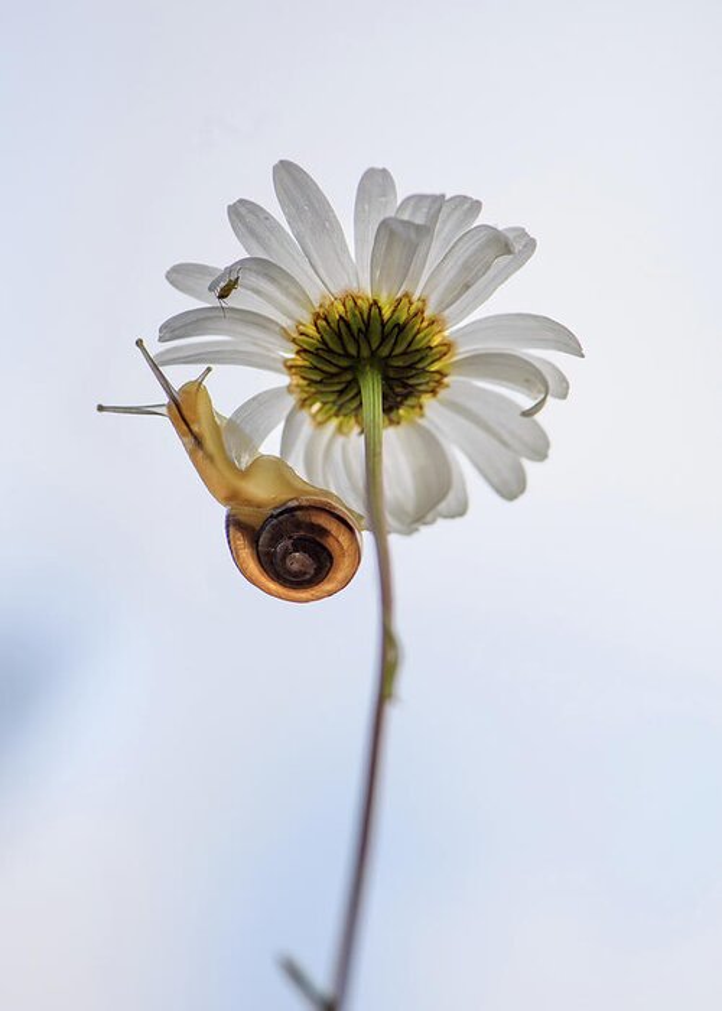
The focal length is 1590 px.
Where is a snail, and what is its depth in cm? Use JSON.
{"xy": [263, 503], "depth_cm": 18.0}
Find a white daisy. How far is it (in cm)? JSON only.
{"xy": [379, 324], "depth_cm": 19.8}
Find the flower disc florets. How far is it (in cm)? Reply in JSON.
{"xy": [363, 347], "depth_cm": 19.8}
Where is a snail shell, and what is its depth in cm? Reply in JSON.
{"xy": [298, 549], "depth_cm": 17.3}
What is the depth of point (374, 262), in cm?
19.2
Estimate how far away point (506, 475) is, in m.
0.20
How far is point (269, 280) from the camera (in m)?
0.19
